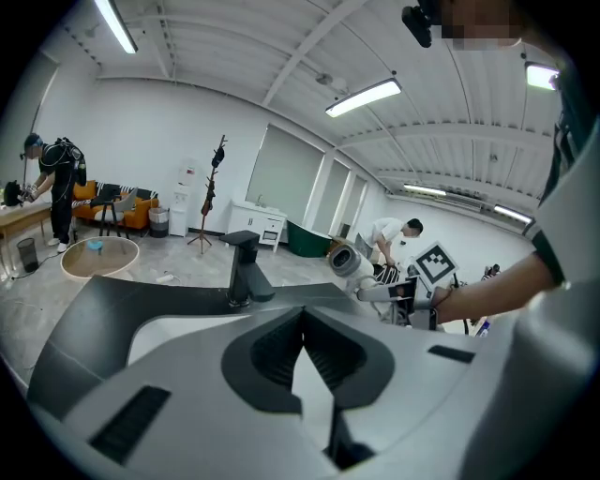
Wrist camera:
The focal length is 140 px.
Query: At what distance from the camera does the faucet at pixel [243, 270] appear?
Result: about 0.26 m
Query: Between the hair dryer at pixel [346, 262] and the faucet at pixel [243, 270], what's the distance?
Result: about 0.21 m
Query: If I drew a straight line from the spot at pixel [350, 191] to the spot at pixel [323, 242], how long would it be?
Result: about 1.77 m
